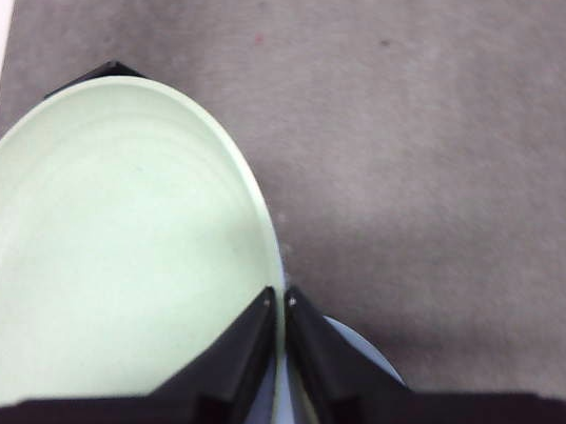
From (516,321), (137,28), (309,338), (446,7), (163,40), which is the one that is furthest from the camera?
(137,28)

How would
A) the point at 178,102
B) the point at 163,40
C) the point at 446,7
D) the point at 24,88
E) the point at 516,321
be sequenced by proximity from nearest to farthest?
the point at 178,102 → the point at 516,321 → the point at 446,7 → the point at 163,40 → the point at 24,88

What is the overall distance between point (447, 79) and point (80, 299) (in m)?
0.271

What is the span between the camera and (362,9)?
0.384 meters

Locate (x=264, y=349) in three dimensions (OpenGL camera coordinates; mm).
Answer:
(-4, -29, -102)

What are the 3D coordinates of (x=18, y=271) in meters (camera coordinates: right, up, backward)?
(-0.111, -0.025, -0.201)

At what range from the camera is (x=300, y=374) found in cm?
9.7

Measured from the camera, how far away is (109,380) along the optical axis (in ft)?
0.573

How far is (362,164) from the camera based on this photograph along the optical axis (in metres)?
0.355

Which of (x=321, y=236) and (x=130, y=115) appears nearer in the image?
(x=130, y=115)

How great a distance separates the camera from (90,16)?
63.7 centimetres

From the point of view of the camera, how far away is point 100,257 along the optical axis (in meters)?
0.187

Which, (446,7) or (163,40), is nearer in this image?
(446,7)

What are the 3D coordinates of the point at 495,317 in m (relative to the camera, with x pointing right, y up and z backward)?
(0.125, -0.062, -0.283)

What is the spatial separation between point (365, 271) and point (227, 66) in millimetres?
249

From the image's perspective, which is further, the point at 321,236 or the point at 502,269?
the point at 321,236

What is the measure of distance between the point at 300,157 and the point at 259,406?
30.1 centimetres

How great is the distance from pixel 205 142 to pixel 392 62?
237 mm

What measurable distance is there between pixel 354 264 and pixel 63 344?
207 millimetres

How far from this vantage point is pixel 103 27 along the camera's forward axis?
611mm

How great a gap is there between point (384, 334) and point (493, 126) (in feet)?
0.499

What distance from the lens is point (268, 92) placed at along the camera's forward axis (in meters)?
0.424

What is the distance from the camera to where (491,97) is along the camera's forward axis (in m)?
0.311
